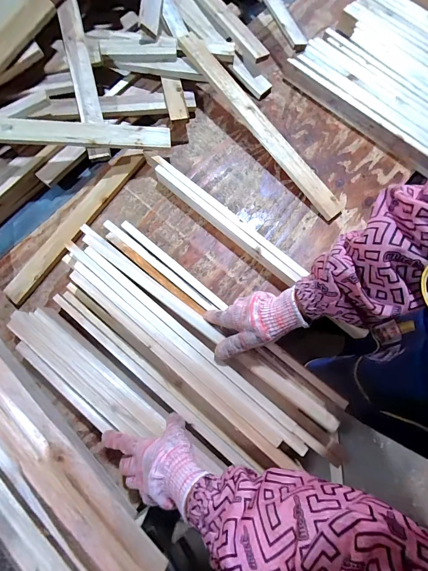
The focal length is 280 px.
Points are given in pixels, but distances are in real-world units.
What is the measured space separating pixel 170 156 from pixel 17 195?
0.33 metres

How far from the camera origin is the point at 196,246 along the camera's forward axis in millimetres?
563

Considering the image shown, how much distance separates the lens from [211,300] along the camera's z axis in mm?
502

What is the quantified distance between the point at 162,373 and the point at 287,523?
0.27 metres

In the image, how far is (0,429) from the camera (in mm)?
401

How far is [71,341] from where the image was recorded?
488mm

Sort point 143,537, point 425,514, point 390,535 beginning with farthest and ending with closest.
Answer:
point 425,514 > point 143,537 > point 390,535

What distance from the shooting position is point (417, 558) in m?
0.19

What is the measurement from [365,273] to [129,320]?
13.45 inches

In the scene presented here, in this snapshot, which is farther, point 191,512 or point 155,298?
point 155,298

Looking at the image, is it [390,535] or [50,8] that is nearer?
[390,535]

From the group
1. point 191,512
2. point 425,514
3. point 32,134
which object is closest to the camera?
point 191,512

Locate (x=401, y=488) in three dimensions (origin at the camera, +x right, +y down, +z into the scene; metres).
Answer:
(0.664, 0.719, 1.025)

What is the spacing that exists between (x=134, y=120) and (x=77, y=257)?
1.159ft

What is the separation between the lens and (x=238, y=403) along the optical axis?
1.388ft

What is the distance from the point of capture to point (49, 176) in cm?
59.4

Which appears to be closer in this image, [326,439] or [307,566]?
[307,566]

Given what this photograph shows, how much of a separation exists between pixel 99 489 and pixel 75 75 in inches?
29.08

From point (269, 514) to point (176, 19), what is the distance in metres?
0.93

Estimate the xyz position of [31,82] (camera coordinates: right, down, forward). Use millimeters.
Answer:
(-384, -427, 590)

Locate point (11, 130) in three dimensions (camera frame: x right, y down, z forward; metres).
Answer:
(-0.371, -0.285, 0.515)

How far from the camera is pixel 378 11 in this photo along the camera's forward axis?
664mm

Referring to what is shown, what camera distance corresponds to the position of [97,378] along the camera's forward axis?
471 millimetres
